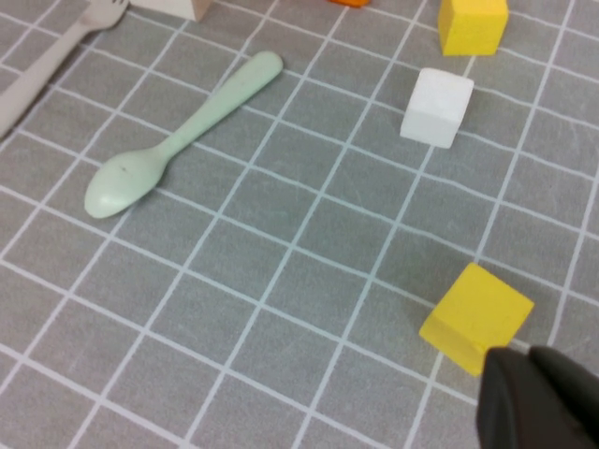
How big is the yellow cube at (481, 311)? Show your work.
True size ≈ 4.7 cm
Edges: (447, 356), (504, 282)
Size in the image = √((504 - 447)² + (356 - 282)²) = 93 px
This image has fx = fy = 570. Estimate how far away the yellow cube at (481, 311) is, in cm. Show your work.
Depth = focal length × true size / size in the image = 570 × 4.7 / 93 = 28.8 cm
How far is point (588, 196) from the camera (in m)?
0.333
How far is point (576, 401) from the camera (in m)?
0.093
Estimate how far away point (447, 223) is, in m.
0.325
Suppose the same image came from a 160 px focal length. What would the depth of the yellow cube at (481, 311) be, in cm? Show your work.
Depth = focal length × true size / size in the image = 160 × 4.7 / 93 = 8.1 cm
